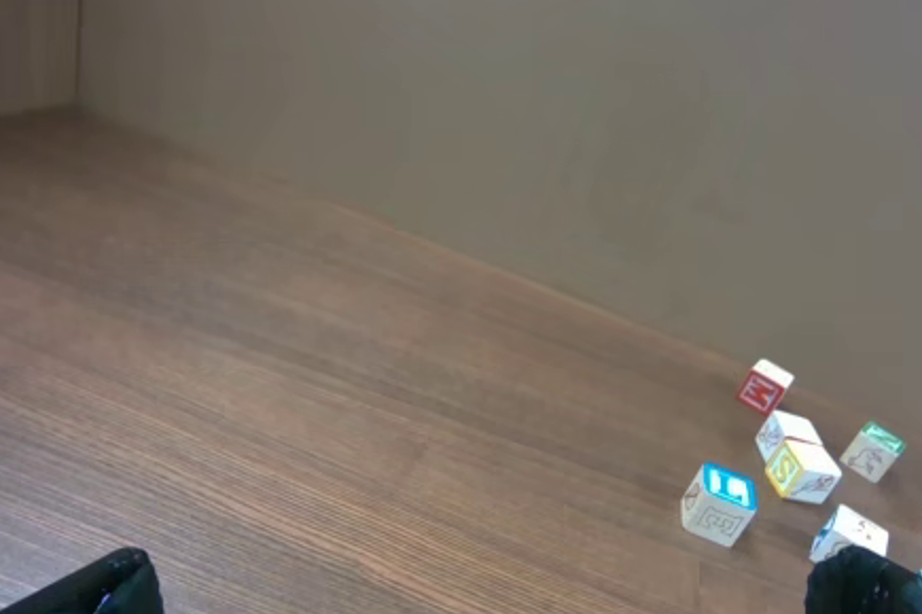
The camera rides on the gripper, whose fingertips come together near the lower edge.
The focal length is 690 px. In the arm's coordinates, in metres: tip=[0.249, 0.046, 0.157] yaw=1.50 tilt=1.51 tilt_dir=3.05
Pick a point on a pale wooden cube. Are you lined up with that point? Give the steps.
Pale wooden cube: pixel (719, 502)
Spot straight below the gripper: below the picture
Gap right in the picture ~ 0.176 m
Gap up in the picture ~ 0.220 m
Picture right, in the arm's axes = (cos(yaw), sin(yaw)) = (cos(1.50), sin(1.50)) = (0.071, 0.997)
Picture up, in the arm's axes = (-sin(yaw), cos(yaw)) = (-0.997, 0.071)
Move = gap right * picture right + gap up * picture up = 0.176 * (0.071, 0.997) + 0.220 * (-0.997, 0.071) = (-0.207, 0.191) m
Goal = tip + move = (0.249, 0.046) + (-0.207, 0.191) = (0.042, 0.237) m
Length of the move = sqrt((-0.207)**2 + 0.191**2) = 0.282 m
Lined up (within 0.02 m)? 0.282 >= 0.02, so no
